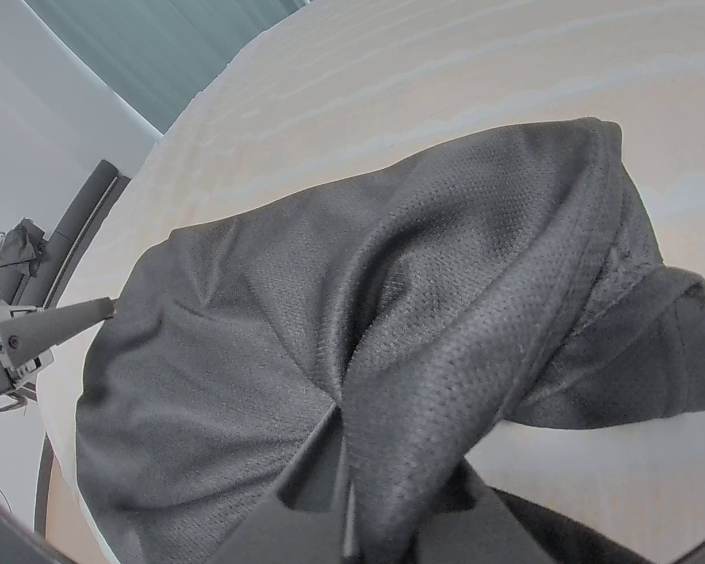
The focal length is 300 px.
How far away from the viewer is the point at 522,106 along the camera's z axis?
11.8 cm

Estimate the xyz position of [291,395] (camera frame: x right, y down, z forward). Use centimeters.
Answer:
(-3.0, 5.7, 14.5)

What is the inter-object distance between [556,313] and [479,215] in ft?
0.154

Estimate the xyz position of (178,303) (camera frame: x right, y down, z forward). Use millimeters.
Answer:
(-139, 20, 221)

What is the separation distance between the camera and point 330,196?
6.91 inches

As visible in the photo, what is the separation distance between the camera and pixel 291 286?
0.155m

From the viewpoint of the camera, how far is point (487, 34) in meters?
0.162

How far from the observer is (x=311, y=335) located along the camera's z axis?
0.138 meters

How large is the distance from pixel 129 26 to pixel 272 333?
2187mm

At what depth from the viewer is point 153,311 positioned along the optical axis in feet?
0.746

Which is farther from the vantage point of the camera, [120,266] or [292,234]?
[120,266]

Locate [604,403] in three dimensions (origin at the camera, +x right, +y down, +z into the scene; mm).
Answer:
(85, 44, 79)

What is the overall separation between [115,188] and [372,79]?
7.364 ft

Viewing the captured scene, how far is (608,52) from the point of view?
0.099 m

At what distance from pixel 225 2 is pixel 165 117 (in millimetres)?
1037

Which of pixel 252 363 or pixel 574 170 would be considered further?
pixel 252 363

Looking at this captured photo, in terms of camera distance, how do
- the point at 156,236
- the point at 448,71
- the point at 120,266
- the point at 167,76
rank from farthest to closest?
the point at 167,76 → the point at 120,266 → the point at 156,236 → the point at 448,71

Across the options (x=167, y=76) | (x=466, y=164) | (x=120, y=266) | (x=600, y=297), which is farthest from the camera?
(x=167, y=76)

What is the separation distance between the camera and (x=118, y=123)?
1.604m

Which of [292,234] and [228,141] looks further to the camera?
[228,141]

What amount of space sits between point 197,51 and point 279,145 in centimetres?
181.1

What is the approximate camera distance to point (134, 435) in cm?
17.8

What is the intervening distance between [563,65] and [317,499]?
8.61 inches
